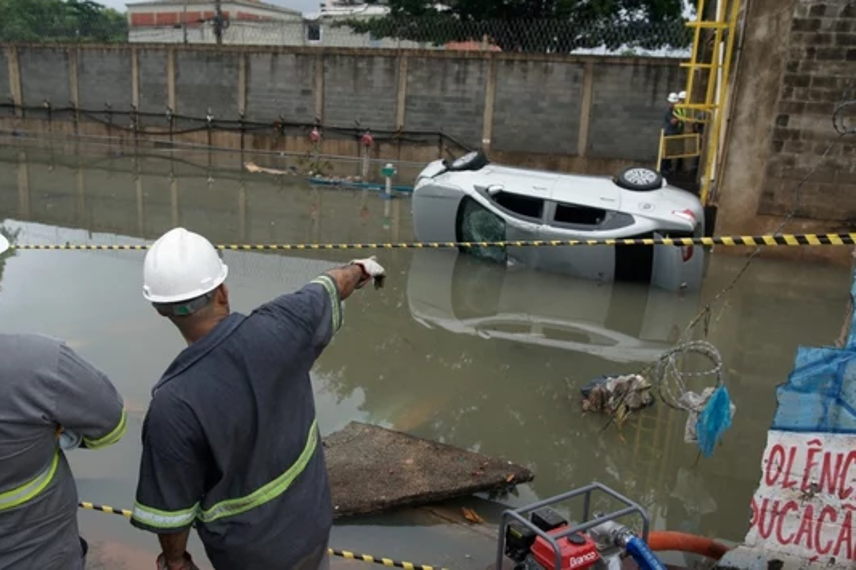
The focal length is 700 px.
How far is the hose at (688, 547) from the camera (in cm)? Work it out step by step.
Edge pixels: (647, 538), (728, 550)
Actual size ≈ 39.0 cm
Size in pixels = √((728 − 647)² + (550 − 538)²) = 82 px
Distance = focal length × actual size / size in pixels = 700 × 39.0 / 82 = 332.9 cm
